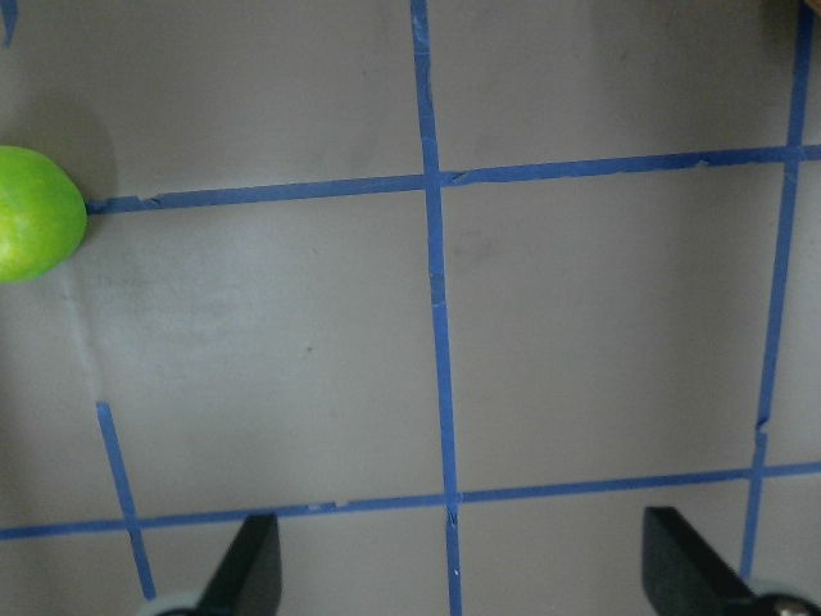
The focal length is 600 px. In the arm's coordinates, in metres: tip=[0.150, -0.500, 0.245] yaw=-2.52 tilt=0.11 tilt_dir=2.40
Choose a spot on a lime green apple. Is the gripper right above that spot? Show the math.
Lime green apple: at (44, 218)
Where the gripper would land: (421, 309)
Offset right in the picture ≈ -0.215 m
Offset up in the picture ≈ 0.071 m
Picture right, in the arm's axes = (cos(yaw), sin(yaw)) = (cos(-2.52), sin(-2.52)) = (-0.813, -0.582)
Picture up, in the arm's axes = (-sin(yaw), cos(yaw)) = (0.582, -0.813)
Move = offset right × picture right + offset up × picture up = -0.215 × (-0.813, -0.582) + 0.071 × (0.582, -0.813) = (0.216, 0.067) m
Target = tip + move = (0.150, -0.500) + (0.216, 0.067) = (0.366, -0.433) m
Length of the move = √(0.216² + 0.067²) = 0.226 m
Lined up (within 0.02 m)? 0.226 ≥ 0.02, so no
